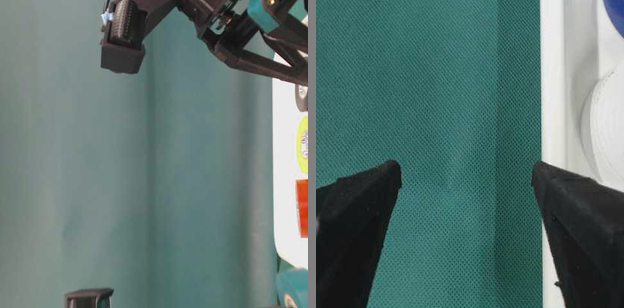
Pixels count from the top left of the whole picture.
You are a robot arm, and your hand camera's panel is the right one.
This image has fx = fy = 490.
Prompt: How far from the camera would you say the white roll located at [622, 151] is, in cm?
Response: 22.3 centimeters.

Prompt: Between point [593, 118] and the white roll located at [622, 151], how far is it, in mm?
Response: 20 millimeters.

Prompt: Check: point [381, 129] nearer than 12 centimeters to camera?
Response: No.

